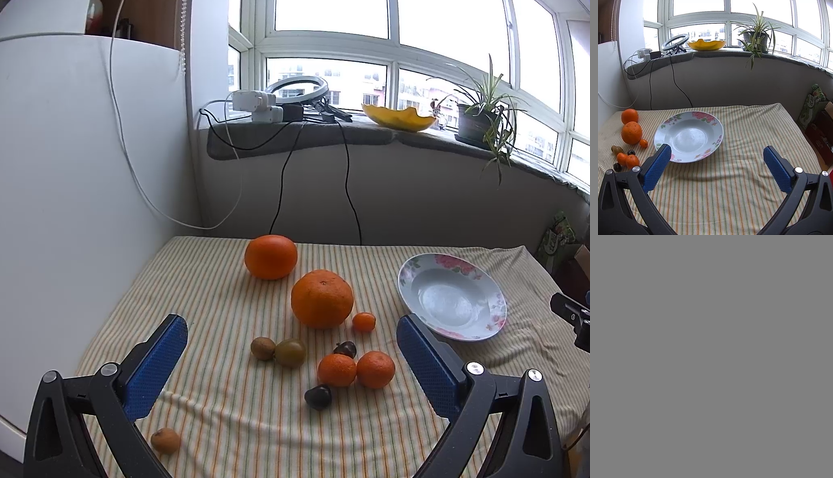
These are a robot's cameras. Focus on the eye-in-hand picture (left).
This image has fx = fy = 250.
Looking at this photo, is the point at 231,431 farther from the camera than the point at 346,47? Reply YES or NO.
NO.
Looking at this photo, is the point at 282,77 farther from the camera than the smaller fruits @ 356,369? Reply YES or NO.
YES.
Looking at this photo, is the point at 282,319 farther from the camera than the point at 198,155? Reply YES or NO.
NO.
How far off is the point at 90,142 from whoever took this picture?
Depth: 22.8 centimetres.
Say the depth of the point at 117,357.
About 22.0 centimetres.
